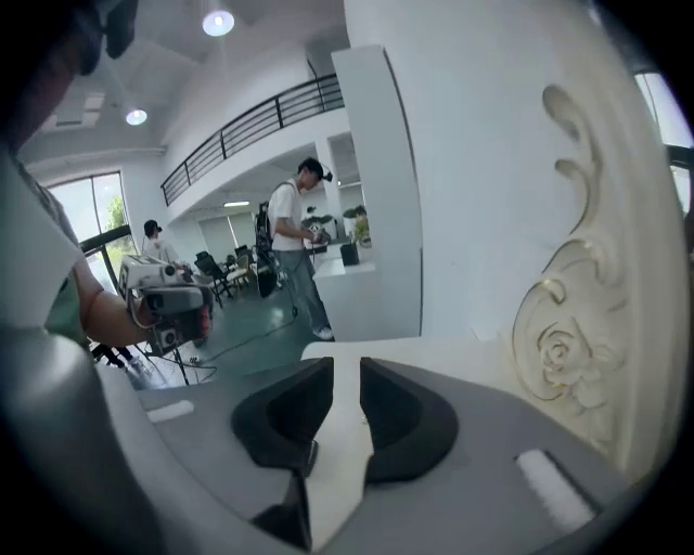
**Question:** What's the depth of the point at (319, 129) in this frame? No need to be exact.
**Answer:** 200 cm

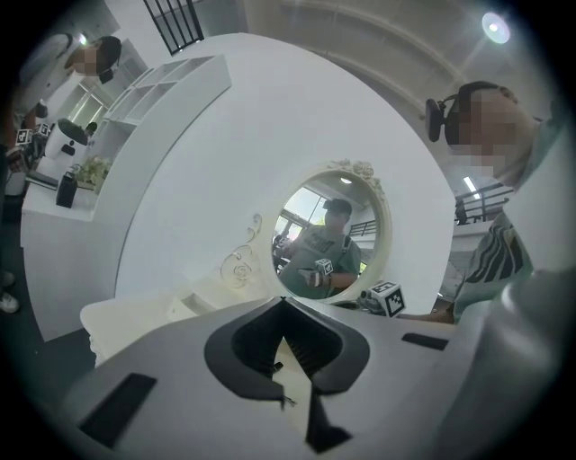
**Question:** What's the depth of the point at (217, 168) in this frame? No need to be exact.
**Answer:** 55 cm

